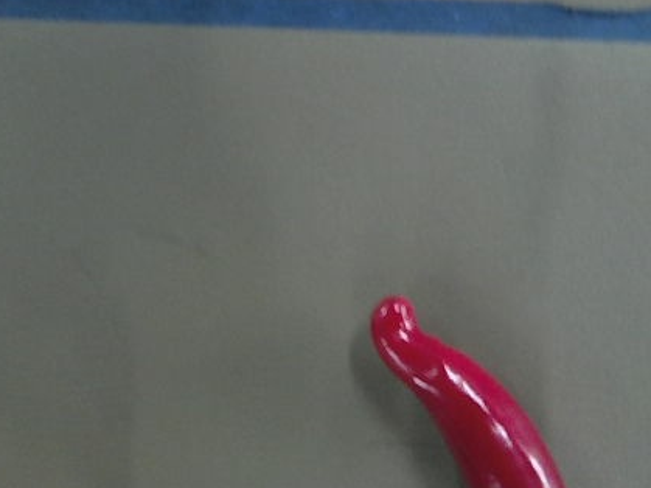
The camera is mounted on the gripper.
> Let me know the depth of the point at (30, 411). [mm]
197 mm
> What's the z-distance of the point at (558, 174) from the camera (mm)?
187 mm
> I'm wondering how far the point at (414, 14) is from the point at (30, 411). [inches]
5.9 in
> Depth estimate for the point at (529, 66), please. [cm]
18.9 cm
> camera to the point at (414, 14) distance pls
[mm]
192 mm
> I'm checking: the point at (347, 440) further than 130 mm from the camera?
yes
